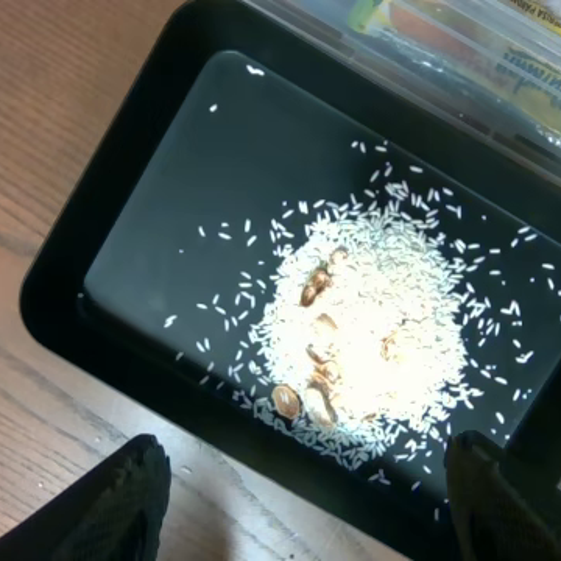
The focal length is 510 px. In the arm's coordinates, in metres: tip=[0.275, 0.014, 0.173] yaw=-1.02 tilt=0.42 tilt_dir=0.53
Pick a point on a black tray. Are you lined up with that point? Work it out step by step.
Black tray: pixel (112, 278)
Spot straight below the gripper: (295, 331)
Error right in the picture ≈ -0.100 m
Error up in the picture ≈ 0.028 m
Picture right, in the arm's axes = (cos(yaw), sin(yaw)) = (cos(-1.02), sin(-1.02)) = (0.523, -0.852)
Picture up, in the arm's axes = (-sin(yaw), cos(yaw)) = (0.852, 0.523)
Move = error right * picture right + error up * picture up = -0.100 * (0.523, -0.852) + 0.028 * (0.852, 0.523) = (-0.028, 0.100) m
New position = tip + move = (0.275, 0.014) + (-0.028, 0.100) = (0.247, 0.114) m
Distance to move = sqrt((-0.028)^2 + 0.100^2) = 0.104 m
Lined up (within 0.02 m)? 0.104 >= 0.02, so no
